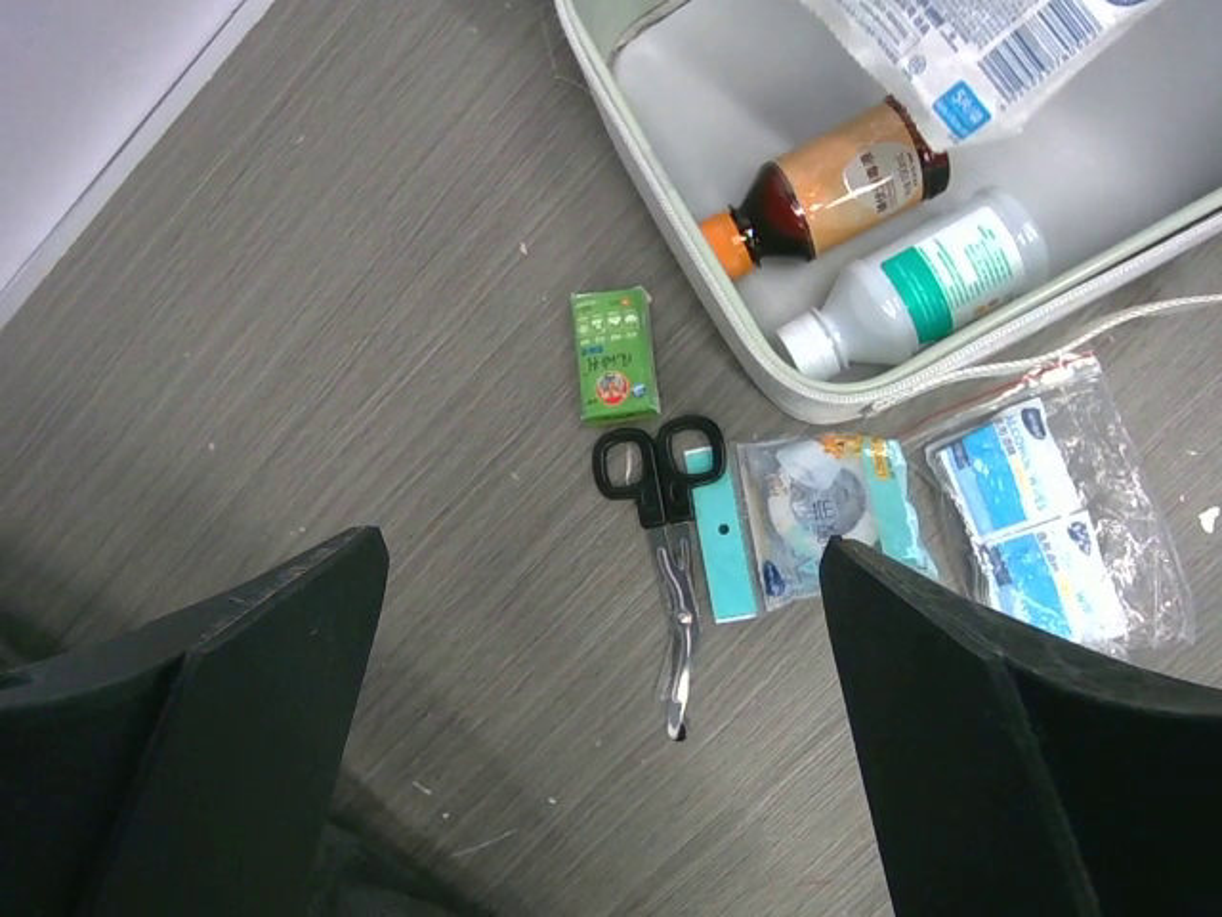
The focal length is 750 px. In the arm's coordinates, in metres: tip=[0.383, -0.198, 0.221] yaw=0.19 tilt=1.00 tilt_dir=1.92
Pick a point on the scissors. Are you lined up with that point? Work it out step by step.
Scissors: at (663, 488)
Where the gripper would land if lowered vertically: (706, 543)
Error right in the image ~ -0.020 m
Error up in the image ~ 0.025 m
Image right, in the arm's axes = (cos(yaw), sin(yaw)) = (cos(0.19), sin(0.19)) = (0.982, 0.189)
Image up, in the arm's axes = (-sin(yaw), cos(yaw)) = (-0.189, 0.982)
Move = error right * image right + error up * image up = -0.020 * (0.982, 0.189) + 0.025 * (-0.189, 0.982) = (-0.024, 0.021) m
Target = tip + move = (0.383, -0.198) + (-0.024, 0.021) = (0.359, -0.177) m
Length of the move = sqrt((-0.024)**2 + 0.021**2) = 0.032 m
Lined up (within 0.02 m)? 0.032 >= 0.02, so no
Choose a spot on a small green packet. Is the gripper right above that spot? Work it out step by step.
Small green packet: at (617, 377)
Where the gripper would land if lowered vertically: (706, 543)
Error right in the image ~ -0.038 m
Error up in the image ~ 0.073 m
Image right, in the arm's axes = (cos(yaw), sin(yaw)) = (cos(0.19), sin(0.19)) = (0.982, 0.189)
Image up, in the arm's axes = (-sin(yaw), cos(yaw)) = (-0.189, 0.982)
Move = error right * image right + error up * image up = -0.038 * (0.982, 0.189) + 0.073 * (-0.189, 0.982) = (-0.051, 0.065) m
Target = tip + move = (0.383, -0.198) + (-0.051, 0.065) = (0.332, -0.133) m
Length of the move = sqrt((-0.051)**2 + 0.065**2) = 0.083 m
Lined up (within 0.02 m)? 0.083 >= 0.02, so no
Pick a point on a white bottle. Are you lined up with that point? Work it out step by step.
White bottle: at (898, 300)
Where the gripper would land if lowered vertically: (706, 543)
Error right in the image ~ 0.079 m
Error up in the image ~ 0.093 m
Image right, in the arm's axes = (cos(yaw), sin(yaw)) = (cos(0.19), sin(0.19)) = (0.982, 0.189)
Image up, in the arm's axes = (-sin(yaw), cos(yaw)) = (-0.189, 0.982)
Move = error right * image right + error up * image up = 0.079 * (0.982, 0.189) + 0.093 * (-0.189, 0.982) = (0.060, 0.106) m
Target = tip + move = (0.383, -0.198) + (0.060, 0.106) = (0.443, -0.092) m
Length of the move = sqrt(0.060**2 + 0.106**2) = 0.122 m
Lined up (within 0.02 m)? 0.122 >= 0.02, so no
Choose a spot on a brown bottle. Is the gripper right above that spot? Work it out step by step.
Brown bottle: at (812, 199)
Where the gripper would land if lowered vertically: (706, 543)
Error right in the image ~ 0.047 m
Error up in the image ~ 0.134 m
Image right, in the arm's axes = (cos(yaw), sin(yaw)) = (cos(0.19), sin(0.19)) = (0.982, 0.189)
Image up, in the arm's axes = (-sin(yaw), cos(yaw)) = (-0.189, 0.982)
Move = error right * image right + error up * image up = 0.047 * (0.982, 0.189) + 0.134 * (-0.189, 0.982) = (0.021, 0.140) m
Target = tip + move = (0.383, -0.198) + (0.021, 0.140) = (0.404, -0.058) m
Length of the move = sqrt(0.021**2 + 0.140**2) = 0.142 m
Lined up (within 0.02 m)? 0.142 >= 0.02, so no
